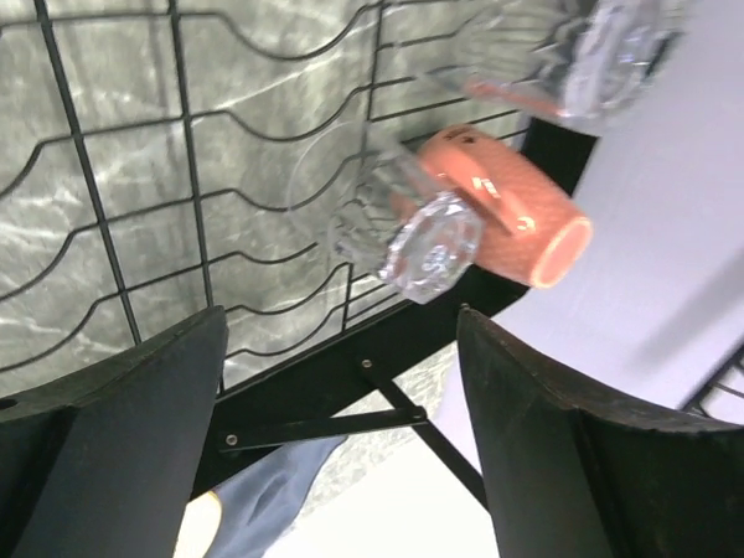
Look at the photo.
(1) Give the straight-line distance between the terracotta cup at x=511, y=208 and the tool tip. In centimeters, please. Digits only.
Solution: 12.2
